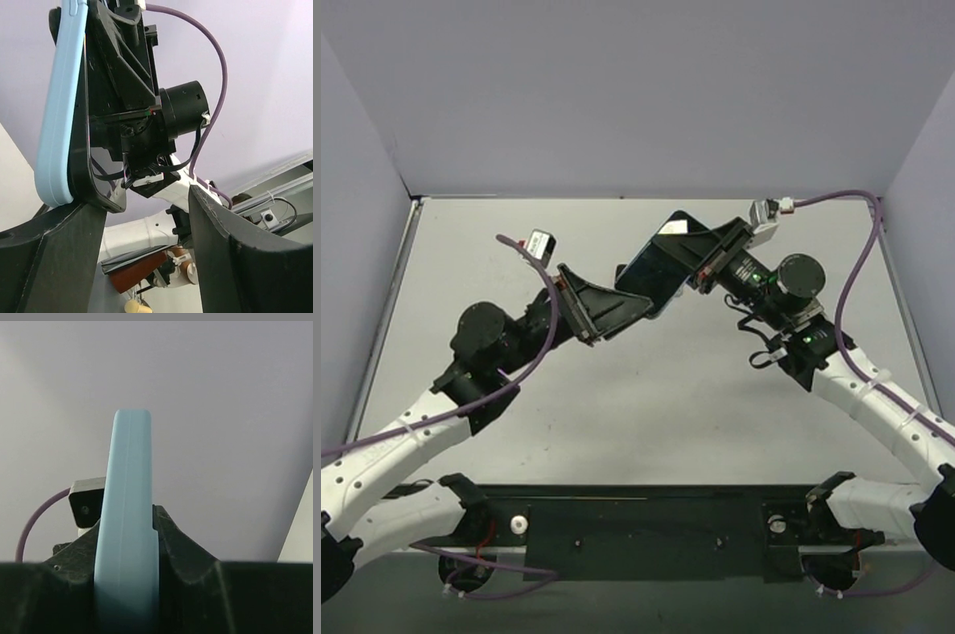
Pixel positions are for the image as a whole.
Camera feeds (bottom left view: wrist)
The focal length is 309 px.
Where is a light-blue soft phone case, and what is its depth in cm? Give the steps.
Pixel: (128, 520)
Endpoints: (101, 522), (152, 522)
Size in the image = 152 - 101 = 51 px
Physical size ≈ 1.4 cm
Depth = focal length * physical size / size in the image = 309 * 1.4 / 51 = 8.5 cm
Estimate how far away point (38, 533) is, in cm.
76.6
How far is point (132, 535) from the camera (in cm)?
8.1
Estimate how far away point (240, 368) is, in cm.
72.4
